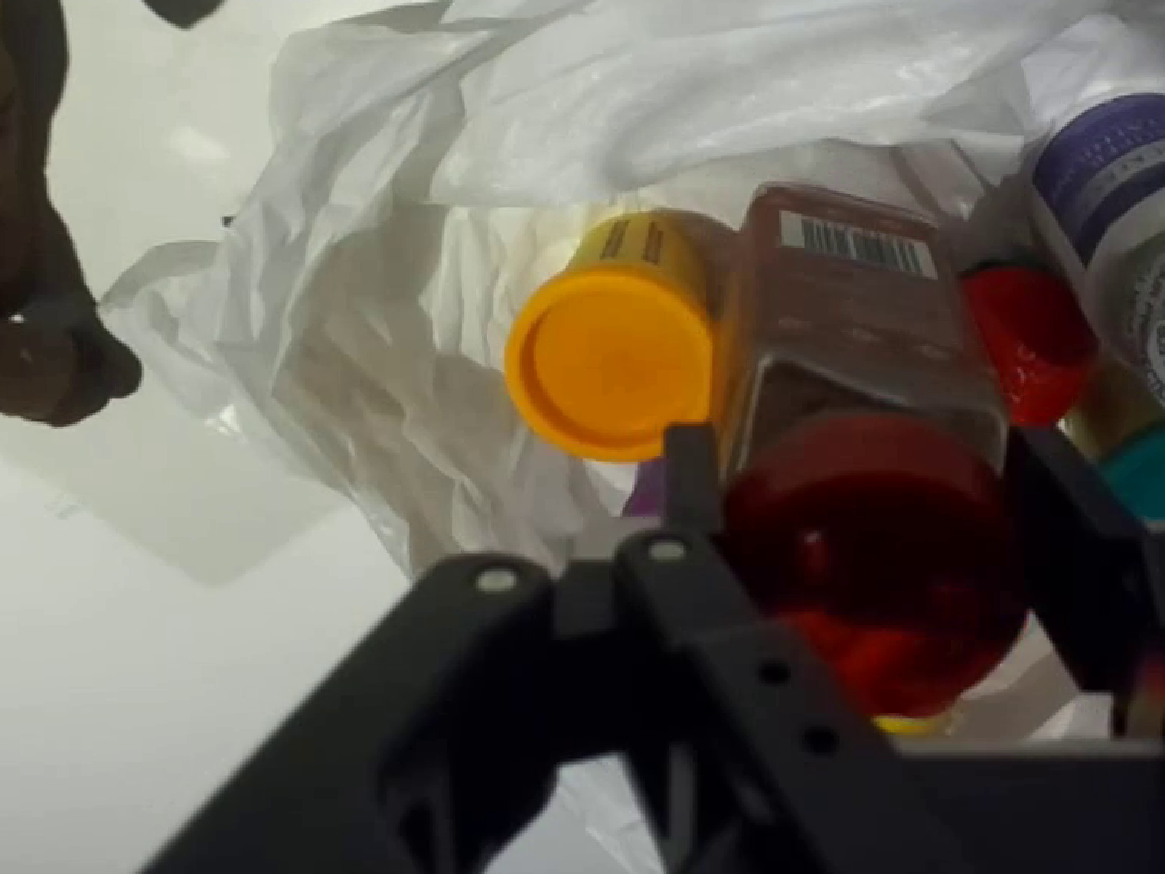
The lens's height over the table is 27.7 cm.
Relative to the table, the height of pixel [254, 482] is 0.0 cm.
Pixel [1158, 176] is 6.1 cm above the table.
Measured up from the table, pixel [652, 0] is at 4.6 cm.
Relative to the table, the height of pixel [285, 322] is 6.6 cm.
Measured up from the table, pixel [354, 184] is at 6.0 cm.
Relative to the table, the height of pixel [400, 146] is 5.5 cm.
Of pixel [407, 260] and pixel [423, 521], pixel [407, 260] is lower.
